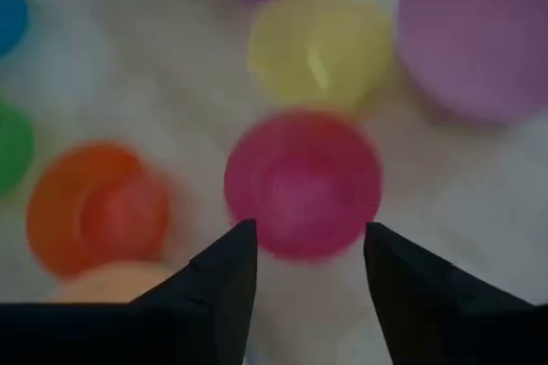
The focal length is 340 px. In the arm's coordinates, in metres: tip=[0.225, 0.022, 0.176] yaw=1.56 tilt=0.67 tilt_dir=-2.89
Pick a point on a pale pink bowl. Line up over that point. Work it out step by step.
Pale pink bowl: pixel (503, 46)
Going straight down, the gripper lands at: (334, 260)
Offset right in the picture ~ 0.149 m
Offset up in the picture ~ 0.170 m
Picture right, in the arm's axes = (cos(yaw), sin(yaw)) = (cos(1.56), sin(1.56)) = (0.011, 1.000)
Picture up, in the arm's axes = (-sin(yaw), cos(yaw)) = (-1.000, 0.011)
Move = offset right * picture right + offset up * picture up = 0.149 * (0.011, 1.000) + 0.170 * (-1.000, 0.011) = (-0.168, 0.151) m
New position = tip + move = (0.225, 0.022) + (-0.168, 0.151) = (0.057, 0.173) m
Length of the move = sqrt((-0.168)**2 + 0.151**2) = 0.226 m
Lined up to begin with (within 0.02 m)? 0.226 >= 0.02, so no
